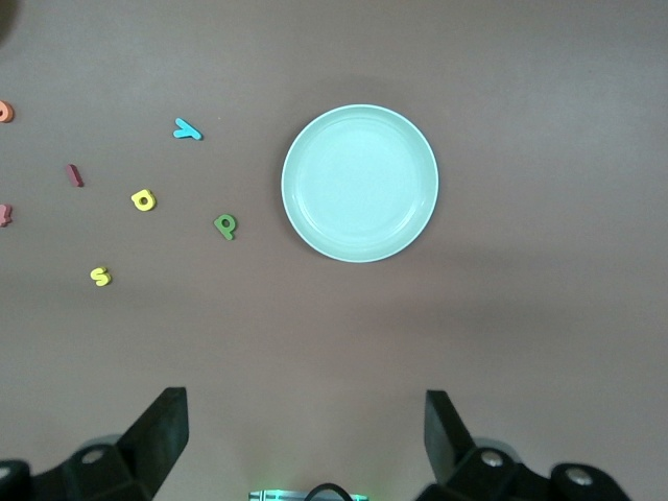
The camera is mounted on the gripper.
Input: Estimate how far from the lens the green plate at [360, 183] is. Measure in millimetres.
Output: The green plate at [360, 183] sits about 529 mm away.
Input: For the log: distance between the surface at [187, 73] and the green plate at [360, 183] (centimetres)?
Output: Around 25.4 cm.
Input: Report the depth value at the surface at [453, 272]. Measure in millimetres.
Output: Depth: 569 mm.
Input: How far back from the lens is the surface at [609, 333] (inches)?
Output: Looks like 23.6 in.
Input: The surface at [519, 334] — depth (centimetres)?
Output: The depth is 59.6 cm.
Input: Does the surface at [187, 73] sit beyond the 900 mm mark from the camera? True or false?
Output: False.
